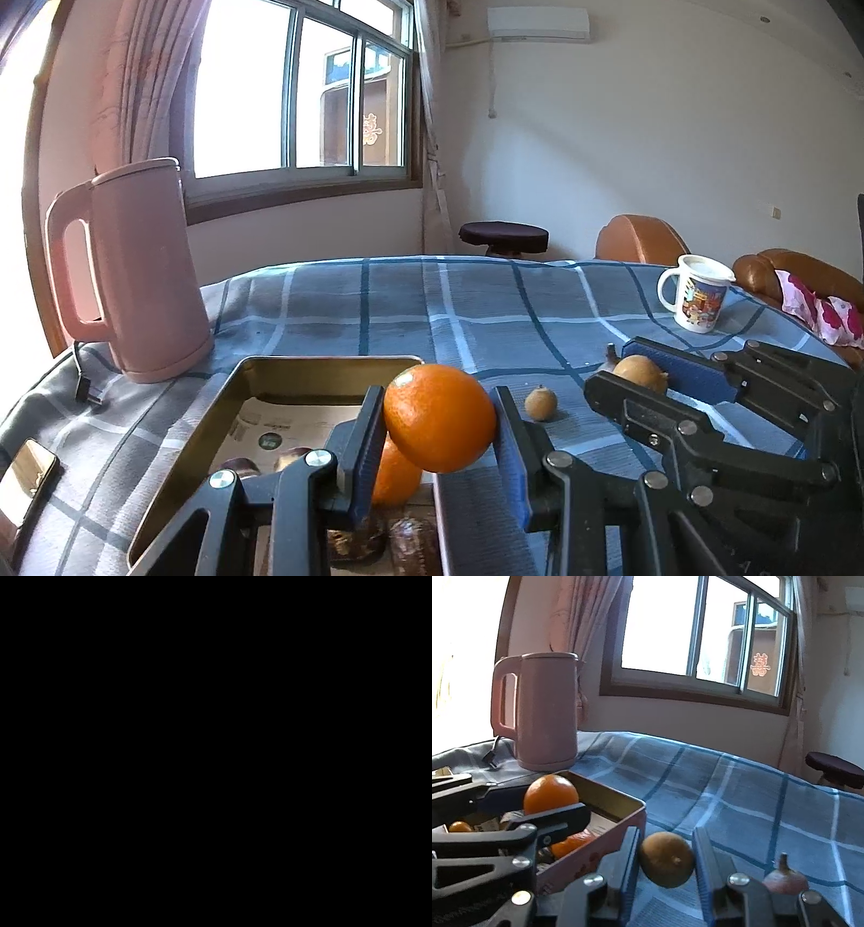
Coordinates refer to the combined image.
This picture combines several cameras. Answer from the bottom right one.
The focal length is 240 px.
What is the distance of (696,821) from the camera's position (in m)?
0.310

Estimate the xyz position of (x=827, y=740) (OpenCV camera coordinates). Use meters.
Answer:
(1.827, -0.157, 1.974)

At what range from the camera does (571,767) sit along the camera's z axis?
0.479 metres

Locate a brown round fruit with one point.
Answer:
(668, 860)

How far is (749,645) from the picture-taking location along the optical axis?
1671 millimetres

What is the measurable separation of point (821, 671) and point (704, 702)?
5.155 ft

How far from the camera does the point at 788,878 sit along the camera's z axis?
160 millimetres

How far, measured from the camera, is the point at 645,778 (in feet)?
1.395

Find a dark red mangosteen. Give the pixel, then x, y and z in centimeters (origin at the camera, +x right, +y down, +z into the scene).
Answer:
(786, 880), at (11.8, 10.8, 16.0)

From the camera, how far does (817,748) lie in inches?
81.95

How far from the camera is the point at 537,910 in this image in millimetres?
61

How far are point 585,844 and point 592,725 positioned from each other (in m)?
1.102

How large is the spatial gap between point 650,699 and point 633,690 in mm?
131

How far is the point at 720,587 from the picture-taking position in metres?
1.444

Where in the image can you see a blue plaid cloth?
(750,803)

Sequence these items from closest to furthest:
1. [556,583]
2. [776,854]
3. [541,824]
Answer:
[541,824], [776,854], [556,583]

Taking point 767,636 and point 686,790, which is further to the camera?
point 767,636

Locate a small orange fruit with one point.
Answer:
(460, 827)

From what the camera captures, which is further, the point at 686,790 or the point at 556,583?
the point at 556,583

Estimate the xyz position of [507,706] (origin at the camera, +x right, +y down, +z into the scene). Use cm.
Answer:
(-66.6, -22.5, 99.4)

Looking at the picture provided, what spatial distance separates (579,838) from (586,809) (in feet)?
0.274
